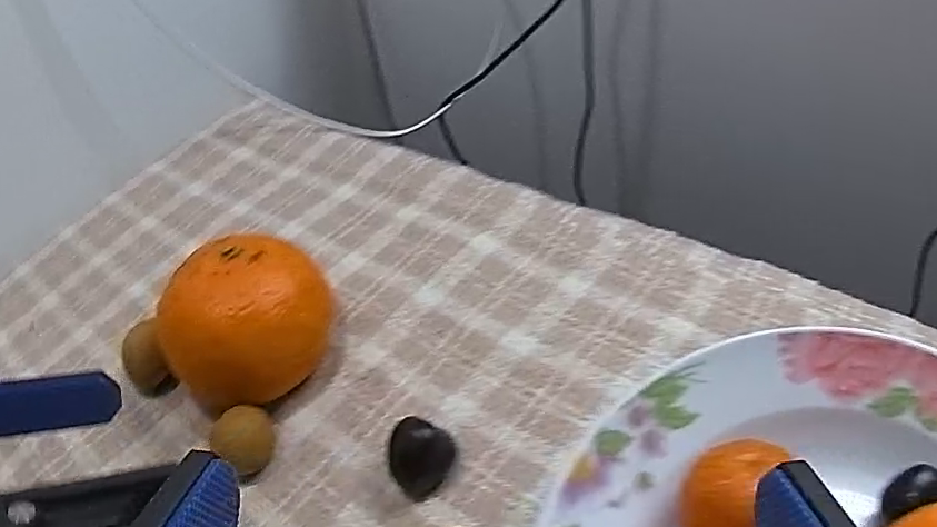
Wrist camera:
Input: Seen from the camera, which direction should I sweep my arm to get from the dark wrinkled fruit at (421, 454) over to the dark round fruit at (921, 484): left or right?
1: left
2: right
Output: 2: right
Input: If the big orange at (242, 322) and the dark round fruit at (921, 484) swapped places, on which side of the big orange at (242, 322) would the dark round fruit at (921, 484) then be in the image, right or left?
1: right
2: left
Output: 2: left
Input: Lit by the same flash from equal distance, which of the dark wrinkled fruit at (421, 454) or the big orange at (242, 322) would block more of the light?
1: the dark wrinkled fruit
2: the big orange
Output: 2: the big orange
Input: Someone meant to say 'the left one' of the dark wrinkled fruit at (421, 454) and the big orange at (242, 322), as the camera sees them, but said 'the right one' by mistake. Which did they intend, the dark wrinkled fruit at (421, 454) or the big orange at (242, 322)?
1: the dark wrinkled fruit
2: the big orange
Output: 2: the big orange
